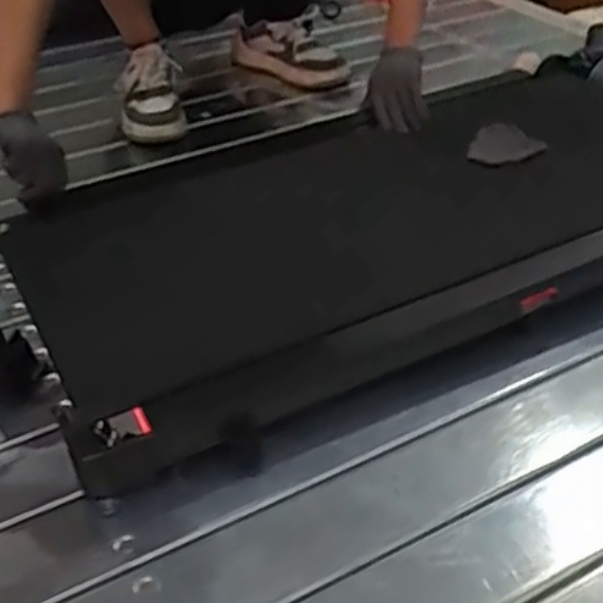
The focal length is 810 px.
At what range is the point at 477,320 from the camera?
0.90 meters

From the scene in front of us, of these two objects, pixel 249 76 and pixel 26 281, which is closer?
pixel 26 281

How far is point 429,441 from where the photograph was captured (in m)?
0.82

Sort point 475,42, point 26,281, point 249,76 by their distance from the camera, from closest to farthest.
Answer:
point 26,281, point 249,76, point 475,42

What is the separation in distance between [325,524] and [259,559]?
71 mm

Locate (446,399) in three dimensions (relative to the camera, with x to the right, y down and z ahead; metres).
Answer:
(0.155, 0.105, 0.860)

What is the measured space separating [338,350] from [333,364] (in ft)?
0.05

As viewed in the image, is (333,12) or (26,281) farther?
(333,12)

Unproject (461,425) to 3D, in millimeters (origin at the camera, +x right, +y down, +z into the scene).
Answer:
(166, 129, 836)

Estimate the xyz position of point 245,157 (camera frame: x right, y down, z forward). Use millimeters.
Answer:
(-82, -211, 1206)

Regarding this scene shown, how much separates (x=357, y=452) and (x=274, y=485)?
0.300ft

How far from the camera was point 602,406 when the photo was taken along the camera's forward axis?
850 millimetres

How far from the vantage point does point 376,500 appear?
756 mm

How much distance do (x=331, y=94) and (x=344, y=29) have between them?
1.503 feet

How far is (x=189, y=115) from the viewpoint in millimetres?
1525

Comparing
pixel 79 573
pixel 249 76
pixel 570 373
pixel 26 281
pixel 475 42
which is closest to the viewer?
pixel 79 573

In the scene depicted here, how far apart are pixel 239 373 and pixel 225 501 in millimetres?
125

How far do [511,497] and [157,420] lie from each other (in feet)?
1.12

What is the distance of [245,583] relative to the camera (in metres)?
0.68

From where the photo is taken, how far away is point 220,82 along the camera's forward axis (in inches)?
66.52

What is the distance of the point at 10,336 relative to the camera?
0.87 m

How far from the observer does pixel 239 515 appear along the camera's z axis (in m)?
0.75

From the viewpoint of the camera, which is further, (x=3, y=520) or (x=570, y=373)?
(x=570, y=373)
